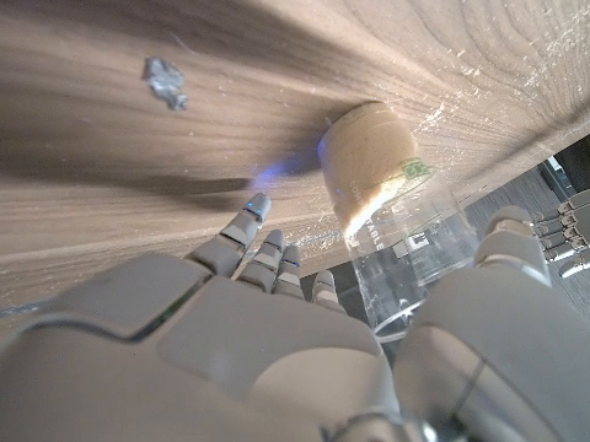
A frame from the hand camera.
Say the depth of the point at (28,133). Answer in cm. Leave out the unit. 11.2
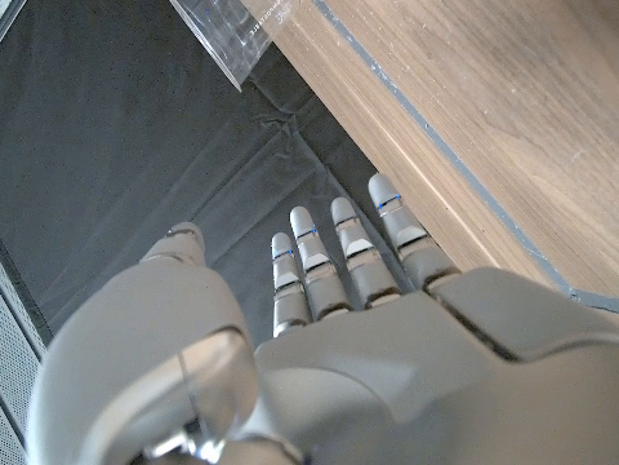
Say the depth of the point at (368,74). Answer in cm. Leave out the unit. 32.9
